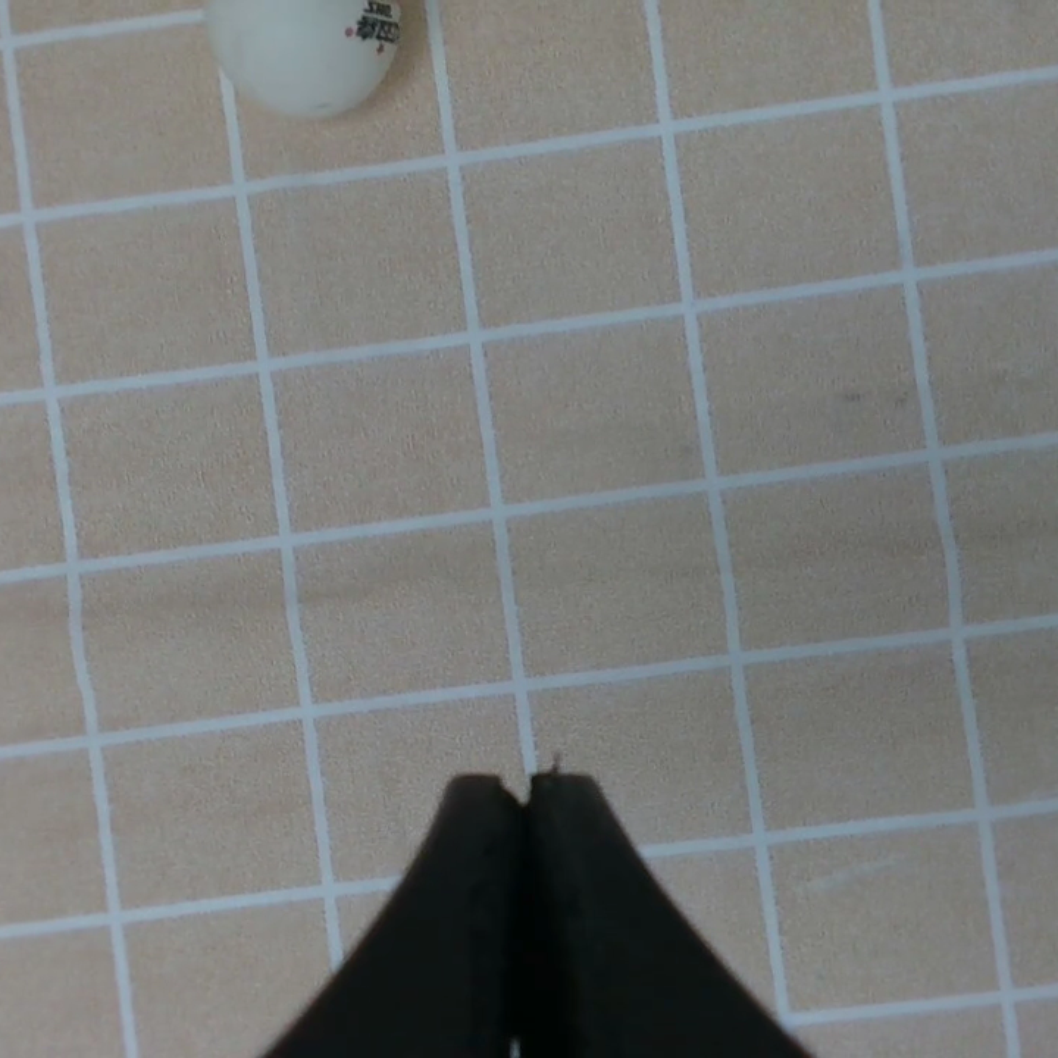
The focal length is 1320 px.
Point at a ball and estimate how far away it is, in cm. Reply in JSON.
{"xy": [301, 49], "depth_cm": 26.4}
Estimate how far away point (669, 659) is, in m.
0.29
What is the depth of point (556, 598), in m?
0.29
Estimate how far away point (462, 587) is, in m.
0.29
